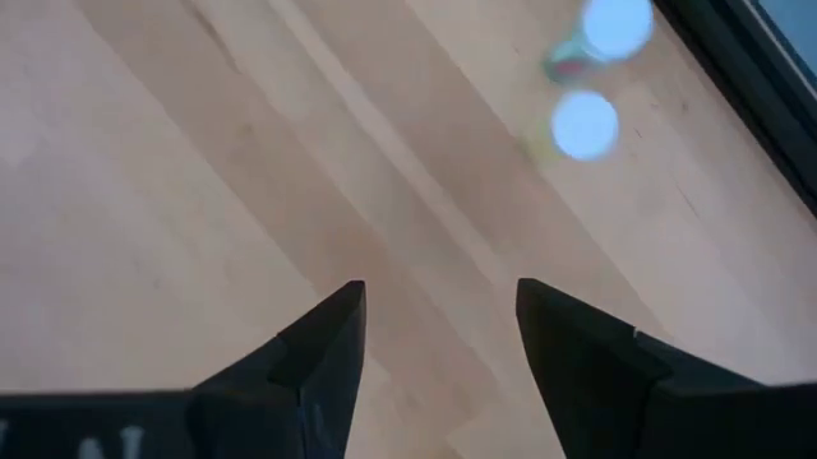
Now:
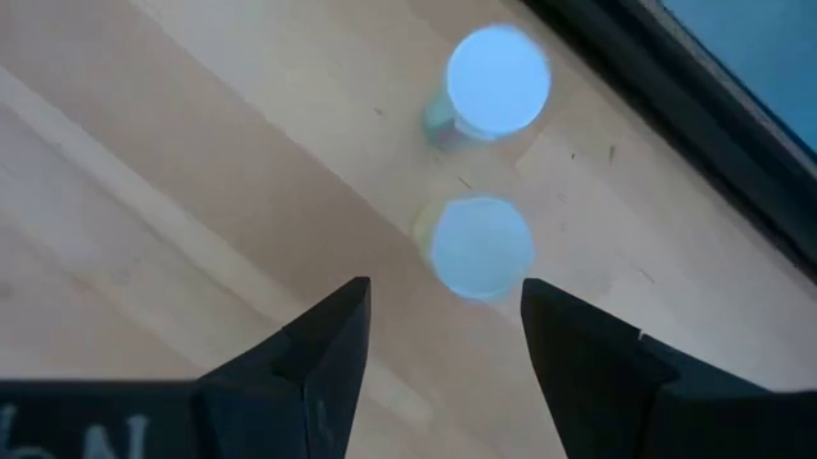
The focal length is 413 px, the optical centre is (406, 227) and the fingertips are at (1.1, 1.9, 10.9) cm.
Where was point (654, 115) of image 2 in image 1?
[721, 76]
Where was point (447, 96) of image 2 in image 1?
[580, 32]
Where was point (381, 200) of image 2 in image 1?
[503, 110]
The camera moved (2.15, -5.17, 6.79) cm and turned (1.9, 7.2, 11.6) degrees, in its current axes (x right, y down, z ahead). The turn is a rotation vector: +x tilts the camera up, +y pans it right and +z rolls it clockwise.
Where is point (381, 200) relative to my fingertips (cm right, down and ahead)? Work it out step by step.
In image 1: (503, 110)
Lens distortion: small
Without the rotation = (503, 110) rotated by (-1.9, -7.2, -11.6) degrees = (426, 115)
Disparity in y = 115 - 200 = -85 px
Pixels from centre = 115 - 227 = -112 px
Depth = (focal length * move down - pixels from centre * move ahead) / disparity = (413 * (-5.17) - (-112) * 6.79) / (-85) = (-2135.21 - (-760.48)) / (-85) = -1374.73 / (-85) = 16.2 cm
Right of the camera = (x - centre x) * depth / focal length = (381 - 406) * 16.2 / 413 = -1.0 cm
Down from the camera = (y - centre y) * depth / focal length = (200 - 227) * 16.2 / 413 = -1.1 cm
From the fingertips = (right, down, depth) - fingertips = (-1.0, -1.1, 16.2) - (1.1, 1.9, 10.9) = (-2.1, -3.0, 5.3) cm
Between the fingers? no
